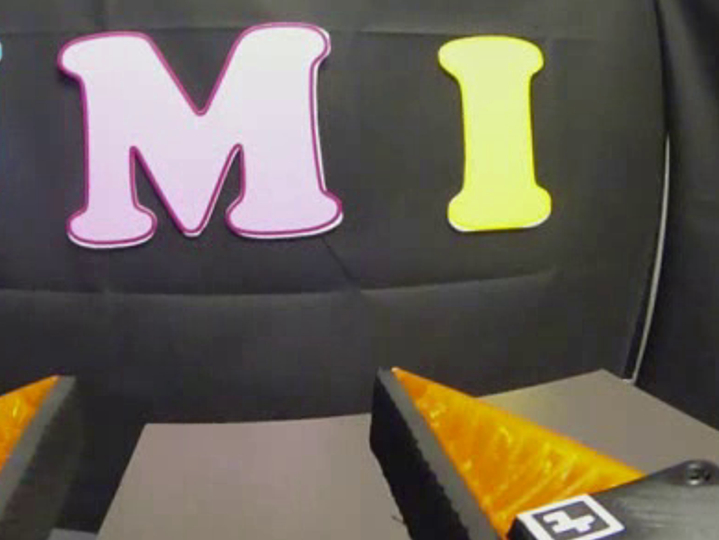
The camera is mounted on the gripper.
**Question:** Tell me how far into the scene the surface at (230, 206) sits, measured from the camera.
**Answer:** approx. 0.774 m

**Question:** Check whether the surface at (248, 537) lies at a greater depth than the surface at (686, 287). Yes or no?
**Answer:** no

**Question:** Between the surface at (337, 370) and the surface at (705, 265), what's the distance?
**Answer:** approx. 0.596 m

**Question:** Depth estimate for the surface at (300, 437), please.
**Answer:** approx. 0.442 m

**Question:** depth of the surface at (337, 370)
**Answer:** approx. 0.843 m

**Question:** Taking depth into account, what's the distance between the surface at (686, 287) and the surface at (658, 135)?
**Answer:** approx. 0.281 m

